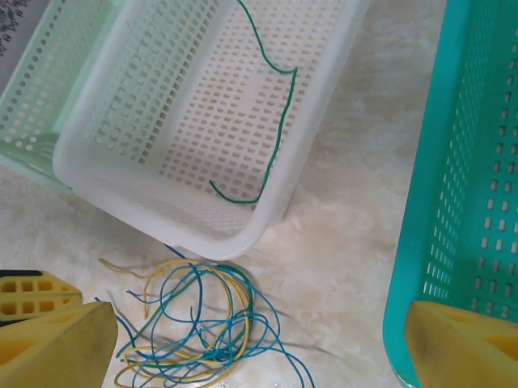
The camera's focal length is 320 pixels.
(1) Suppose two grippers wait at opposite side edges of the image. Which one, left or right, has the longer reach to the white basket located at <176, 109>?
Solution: right
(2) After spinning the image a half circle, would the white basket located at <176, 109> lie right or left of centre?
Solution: right
